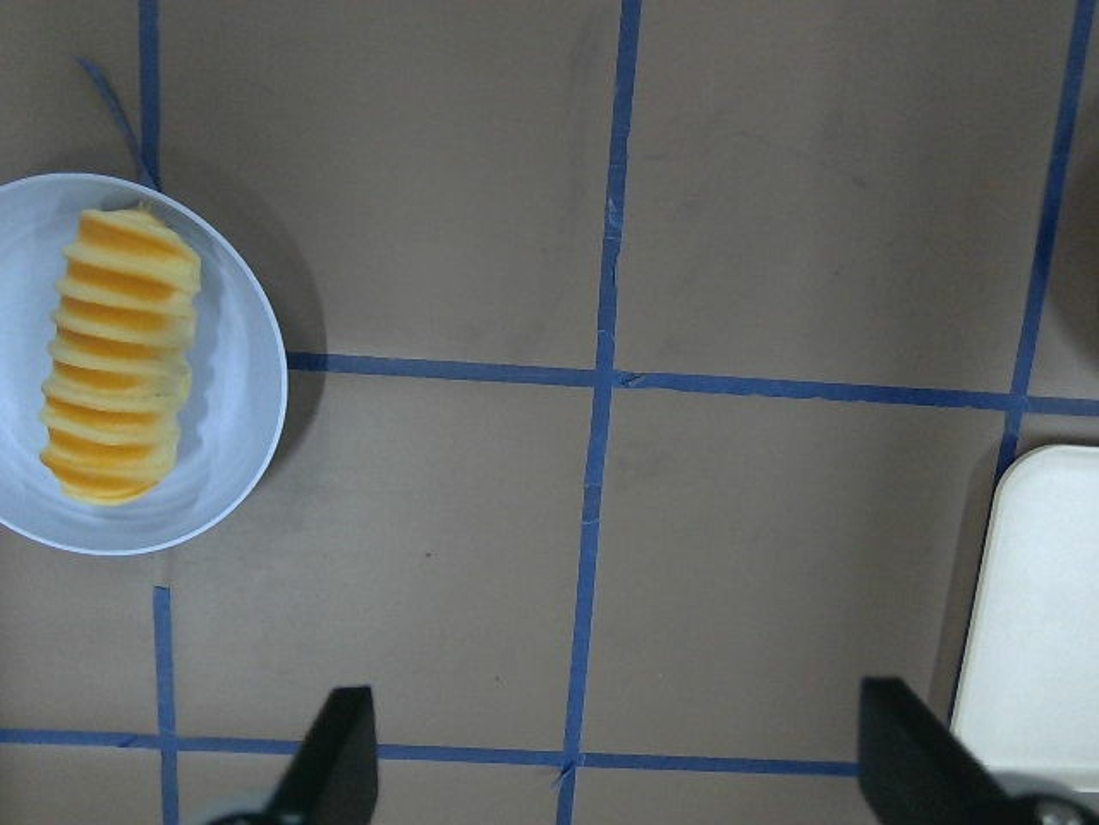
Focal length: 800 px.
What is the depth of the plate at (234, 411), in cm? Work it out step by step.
Real size ~ 19.3 cm
Edges: (143, 188), (143, 552)
Size in the image = 552 - 188 = 364 px
Depth = focal length * real size / size in the image = 800 * 19.3 / 364 = 42.4 cm
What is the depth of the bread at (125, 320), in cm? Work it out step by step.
Real size ~ 15.1 cm
Edges: (100, 504), (140, 210)
Size in the image = sqrt((140 - 100)**2 + (504 - 210)**2) = 297 px
Depth = focal length * real size / size in the image = 800 * 15.1 / 297 = 40.7 cm
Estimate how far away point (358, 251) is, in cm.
43.0
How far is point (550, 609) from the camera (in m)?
0.476
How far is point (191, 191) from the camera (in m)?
0.421
